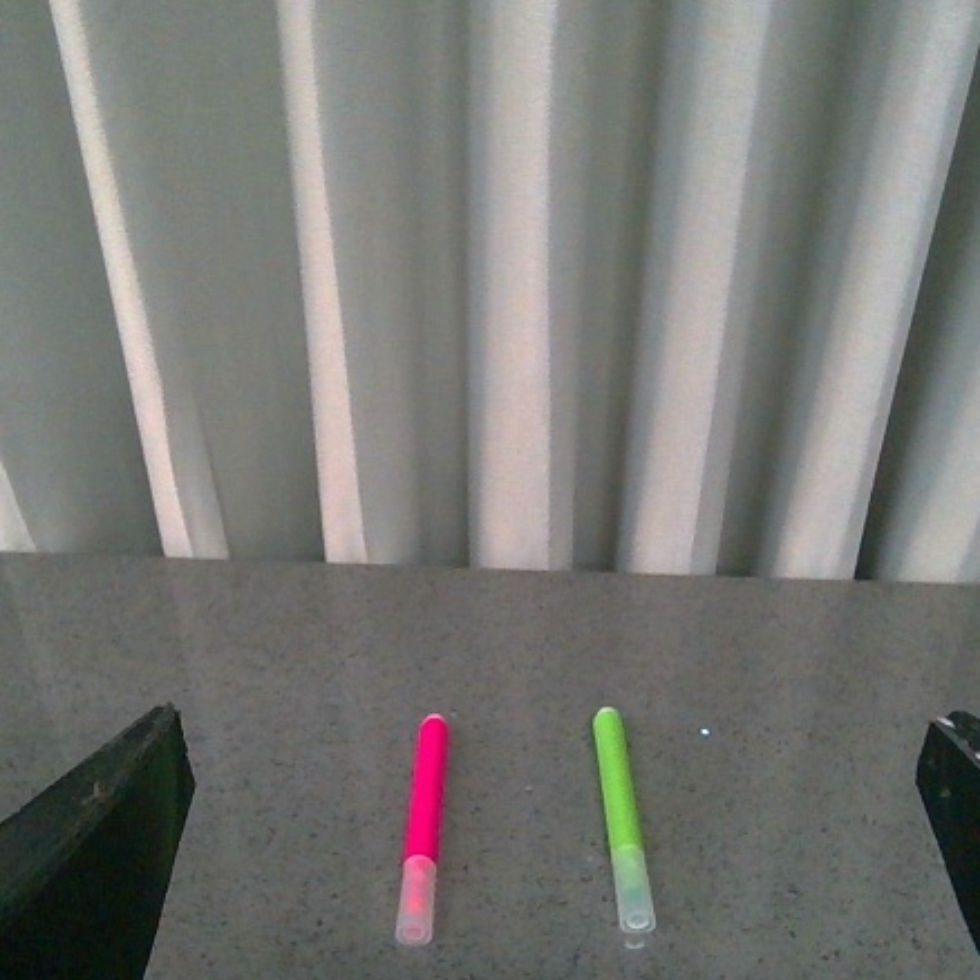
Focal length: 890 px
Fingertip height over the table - 27 centimetres
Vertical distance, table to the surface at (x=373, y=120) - 30 centimetres
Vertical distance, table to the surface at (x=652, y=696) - 0 centimetres
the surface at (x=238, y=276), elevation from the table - 21 centimetres
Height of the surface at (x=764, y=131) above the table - 30 centimetres
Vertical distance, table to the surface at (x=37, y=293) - 20 centimetres
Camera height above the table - 34 centimetres
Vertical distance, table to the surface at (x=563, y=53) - 34 centimetres
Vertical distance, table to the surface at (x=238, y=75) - 33 centimetres
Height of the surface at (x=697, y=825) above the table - 0 centimetres
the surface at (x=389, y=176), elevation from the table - 27 centimetres
